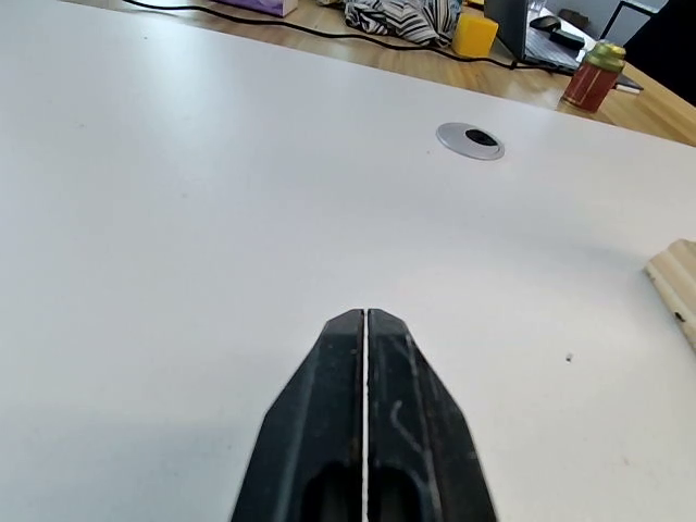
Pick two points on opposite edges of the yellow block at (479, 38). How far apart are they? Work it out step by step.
True span ≈ 6.1 cm
Opposite edges: (456, 31), (493, 42)
Span in pixels = √((493 − 456)² + (42 − 31)²) = 39 px
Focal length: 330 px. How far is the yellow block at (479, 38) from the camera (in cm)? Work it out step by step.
Depth = focal length × true span / span in pixels = 330 × 6.1 / 39 = 51.6 cm
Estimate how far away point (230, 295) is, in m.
0.147
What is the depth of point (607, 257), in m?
0.220
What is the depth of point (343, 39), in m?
0.478
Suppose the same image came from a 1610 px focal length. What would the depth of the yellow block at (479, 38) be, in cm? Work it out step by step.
Depth = focal length × true span / span in pixels = 1610 × 6.1 / 39 = 251.8 cm
